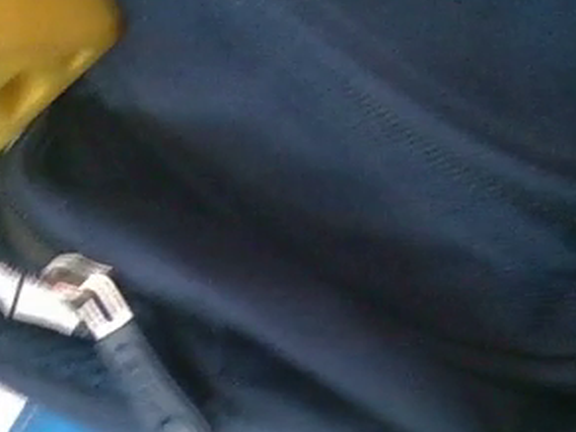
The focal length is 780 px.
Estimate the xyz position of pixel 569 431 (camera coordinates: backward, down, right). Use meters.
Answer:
(-0.138, 0.039, 0.051)

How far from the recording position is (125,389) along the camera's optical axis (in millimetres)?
142

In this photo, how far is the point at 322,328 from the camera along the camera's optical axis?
0.131m

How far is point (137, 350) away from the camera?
138 millimetres

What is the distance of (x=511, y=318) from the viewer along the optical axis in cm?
13.9

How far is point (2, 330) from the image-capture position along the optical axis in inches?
6.46

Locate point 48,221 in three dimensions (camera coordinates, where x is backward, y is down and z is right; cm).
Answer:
(-15.0, 0.1, -4.6)

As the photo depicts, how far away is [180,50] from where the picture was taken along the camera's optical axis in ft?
0.544

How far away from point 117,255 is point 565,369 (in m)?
0.082

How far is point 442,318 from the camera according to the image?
0.140 m

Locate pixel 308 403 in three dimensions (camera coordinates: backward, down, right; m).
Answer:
(-0.138, 0.034, 0.004)

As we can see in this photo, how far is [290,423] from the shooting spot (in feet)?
0.454

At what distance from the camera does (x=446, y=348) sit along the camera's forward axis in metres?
0.138
